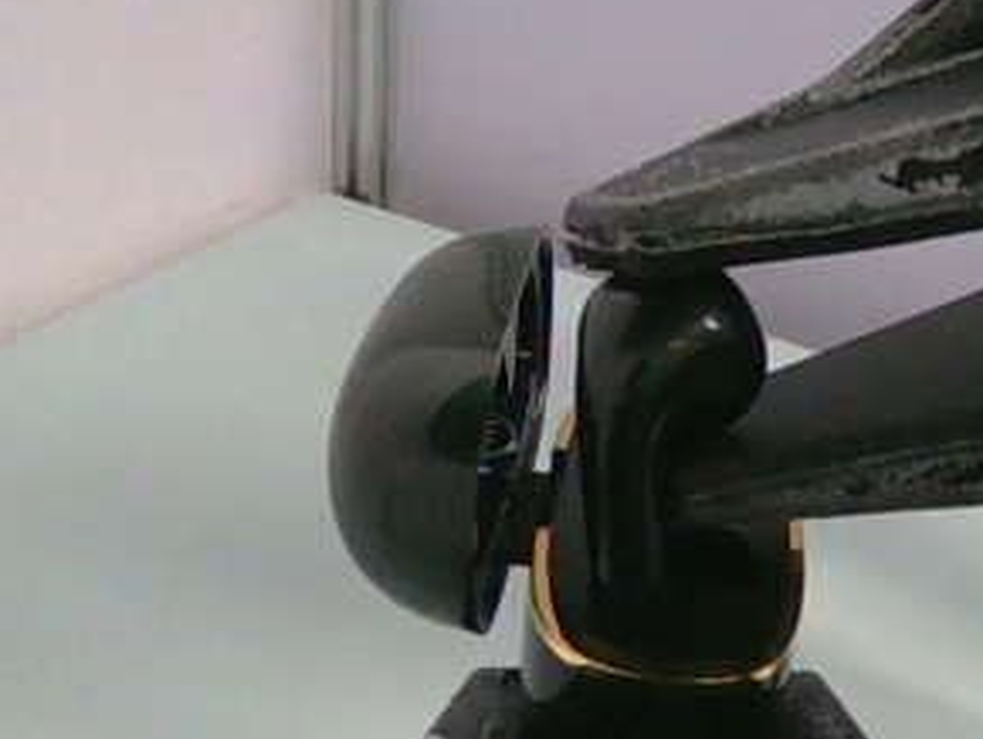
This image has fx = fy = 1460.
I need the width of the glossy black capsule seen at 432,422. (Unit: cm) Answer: About 1.7 centimeters.
